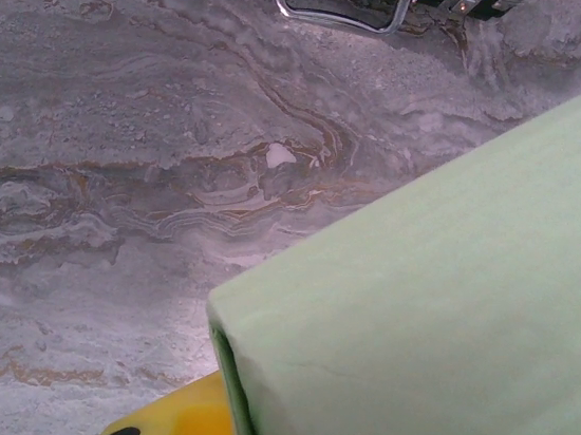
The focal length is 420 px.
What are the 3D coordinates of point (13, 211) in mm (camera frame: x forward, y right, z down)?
(249, -171, -4)

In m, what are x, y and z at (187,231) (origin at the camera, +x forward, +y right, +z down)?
(0.276, -0.069, 0.010)

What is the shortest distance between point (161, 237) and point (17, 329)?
0.100 m

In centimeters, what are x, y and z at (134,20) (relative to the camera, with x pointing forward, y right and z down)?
(29.0, -10.9, -13.8)

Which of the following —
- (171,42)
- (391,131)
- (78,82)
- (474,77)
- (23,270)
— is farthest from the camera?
(474,77)

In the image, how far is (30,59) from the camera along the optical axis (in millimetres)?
266

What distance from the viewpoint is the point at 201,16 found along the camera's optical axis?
0.304 metres

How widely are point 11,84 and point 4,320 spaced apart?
14.8cm

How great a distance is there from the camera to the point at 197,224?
278 millimetres

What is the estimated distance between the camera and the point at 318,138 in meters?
0.313

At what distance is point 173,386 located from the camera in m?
0.257

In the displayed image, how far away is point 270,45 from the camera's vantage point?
315 millimetres

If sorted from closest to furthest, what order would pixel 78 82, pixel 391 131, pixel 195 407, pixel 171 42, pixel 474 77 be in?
pixel 195 407 < pixel 78 82 < pixel 171 42 < pixel 391 131 < pixel 474 77

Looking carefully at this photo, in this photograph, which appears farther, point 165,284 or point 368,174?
point 368,174

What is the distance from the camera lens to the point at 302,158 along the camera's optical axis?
1.009ft

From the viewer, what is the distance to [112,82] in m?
0.278

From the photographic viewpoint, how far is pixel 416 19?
1.171ft

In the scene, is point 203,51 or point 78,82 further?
point 203,51

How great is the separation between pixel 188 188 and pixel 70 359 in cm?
13.0

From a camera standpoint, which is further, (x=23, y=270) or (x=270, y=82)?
(x=270, y=82)

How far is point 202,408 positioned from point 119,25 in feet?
0.958

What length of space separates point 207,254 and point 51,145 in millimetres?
122
